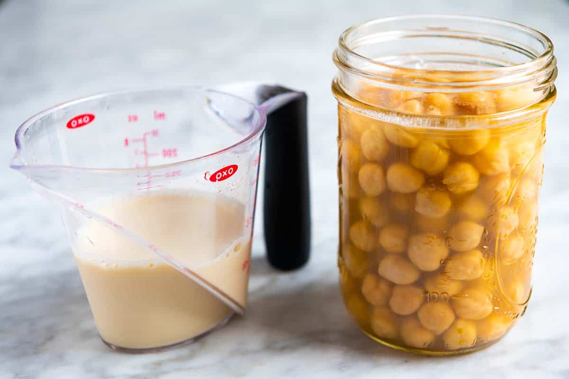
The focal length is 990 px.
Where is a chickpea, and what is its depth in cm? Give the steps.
Pixel: (398, 270)
Edge pixels: (379, 263), (418, 277)
Span in the image = √((418 - 379)² + (277 - 263)²) = 41 px
True span ≈ 1.6 cm
Depth = focal length · true span / span in the image = 990 · 1.6 / 41 = 38.6 cm
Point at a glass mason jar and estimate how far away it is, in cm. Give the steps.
Pixel: (439, 176)
Edge pixels: (430, 354), (448, 17)
Span in the image = √((448 - 430)² + (354 - 17)²) = 337 px
True span ≈ 12.9 cm
Depth = focal length · true span / span in the image = 990 · 12.9 / 337 = 37.9 cm
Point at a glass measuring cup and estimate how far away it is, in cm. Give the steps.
Pixel: (171, 201)
Edge pixels: (67, 230), (306, 160)
Span in the image = √((306 - 67)² + (230 - 160)²) = 249 px
True span ≈ 10.3 cm
Depth = focal length · true span / span in the image = 990 · 10.3 / 249 = 41.0 cm
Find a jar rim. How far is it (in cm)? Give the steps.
Pixel: (474, 77)
Edge pixels: (334, 51), (555, 58)
Span in the image = √((555 - 334)² + (58 - 51)²) = 221 px
True span ≈ 8.1 cm
Depth = focal length · true span / span in the image = 990 · 8.1 / 221 = 36.3 cm
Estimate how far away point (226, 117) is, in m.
0.44
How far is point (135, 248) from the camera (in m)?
0.39
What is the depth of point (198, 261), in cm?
40.1
